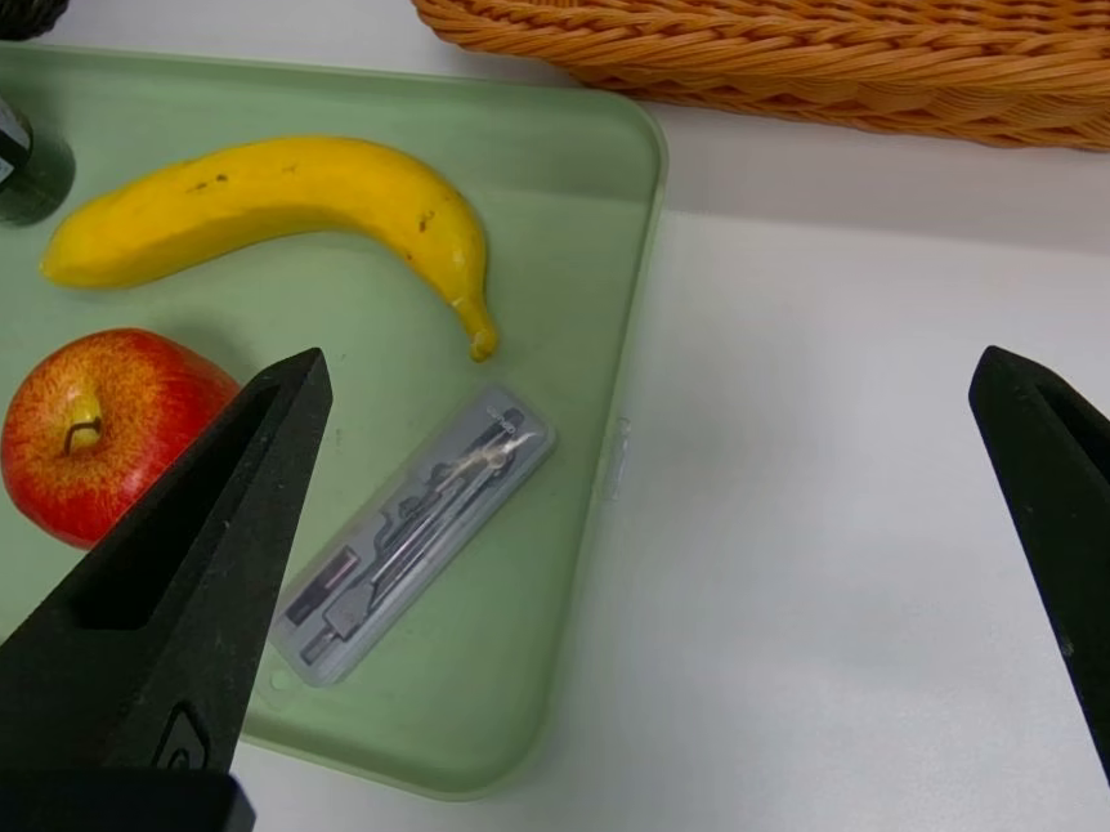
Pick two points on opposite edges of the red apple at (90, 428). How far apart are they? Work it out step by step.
Physical span ≈ 7.2 cm
Endpoints: (17, 506), (172, 341)
Apparent span = √((172 − 17)² + (506 − 341)²) = 226 px
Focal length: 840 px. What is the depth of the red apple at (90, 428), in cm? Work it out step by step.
Distance = focal length × physical span ÷ apparent span = 840 × 7.2 ÷ 226 = 26.8 cm
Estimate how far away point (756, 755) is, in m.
0.275
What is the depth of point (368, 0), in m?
0.384
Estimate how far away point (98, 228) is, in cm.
33.3
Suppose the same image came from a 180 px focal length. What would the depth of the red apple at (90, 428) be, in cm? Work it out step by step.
Distance = focal length × physical span ÷ apparent span = 180 × 7.2 ÷ 226 = 5.7 cm
